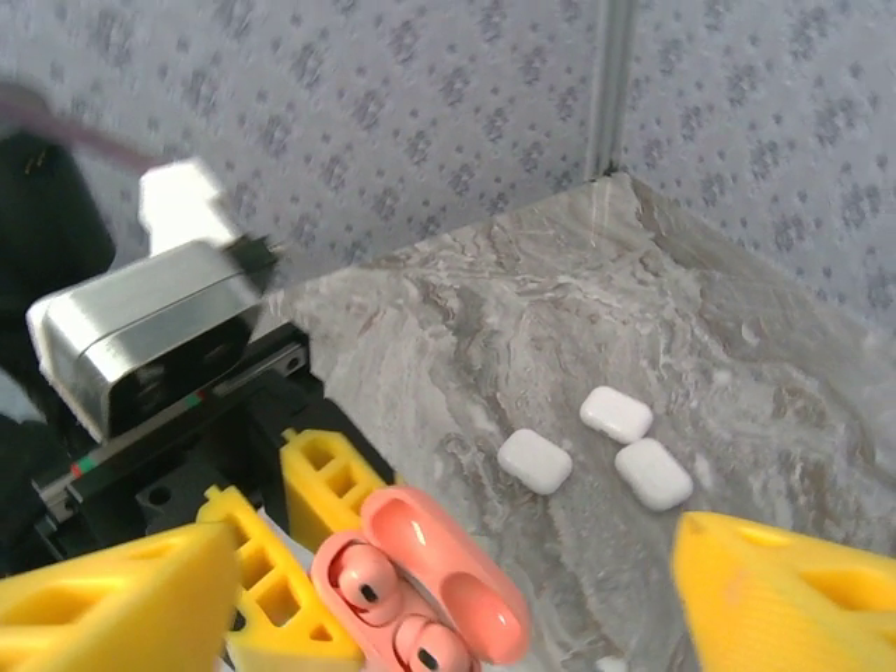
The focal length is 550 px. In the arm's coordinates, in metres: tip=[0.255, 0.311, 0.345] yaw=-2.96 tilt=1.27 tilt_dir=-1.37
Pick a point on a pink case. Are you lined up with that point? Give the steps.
Pink case: pixel (406, 524)
Going straight down, the gripper lands: below the picture
Offset right in the picture ≈ -0.018 m
Offset up in the picture ≈ 0.035 m
Picture right, in the arm's axes = (cos(yaw), sin(yaw)) = (cos(-2.96), sin(-2.96)) = (-0.984, -0.181)
Picture up, in the arm's axes = (-sin(yaw), cos(yaw)) = (0.181, -0.984)
Move = offset right × picture right + offset up × picture up = -0.018 × (-0.984, -0.181) + 0.035 × (0.181, -0.984) = (0.024, -0.031) m
Goal = tip + move = (0.255, 0.311) + (0.024, -0.031) = (0.279, 0.280) m
Distance to move = √(0.024² + (-0.031)²) = 0.039 m
Lined up (within 0.02 m)? 0.039 ≥ 0.02, so no
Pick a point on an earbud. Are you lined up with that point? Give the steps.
Earbud: pixel (366, 580)
Going straight down, the gripper lands: below the picture
Offset right in the picture ≈ -0.028 m
Offset up in the picture ≈ 0.019 m
Picture right, in the arm's axes = (cos(yaw), sin(yaw)) = (cos(-2.96), sin(-2.96)) = (-0.984, -0.181)
Picture up, in the arm's axes = (-sin(yaw), cos(yaw)) = (0.181, -0.984)
Move = offset right × picture right + offset up × picture up = -0.028 × (-0.984, -0.181) + 0.019 × (0.181, -0.984) = (0.031, -0.014) m
Goal = tip + move = (0.255, 0.311) + (0.031, -0.014) = (0.286, 0.297) m
Distance to move = √(0.031² + (-0.014)²) = 0.034 m
Lined up (within 0.02 m)? 0.034 ≥ 0.02, so no
